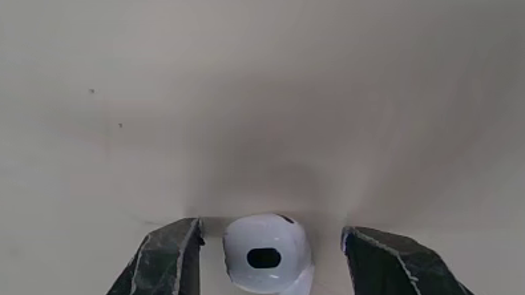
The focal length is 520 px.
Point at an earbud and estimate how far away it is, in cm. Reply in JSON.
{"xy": [265, 245], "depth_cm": 10.2}
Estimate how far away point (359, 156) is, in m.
0.100
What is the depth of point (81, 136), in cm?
9.9
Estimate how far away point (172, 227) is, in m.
0.085
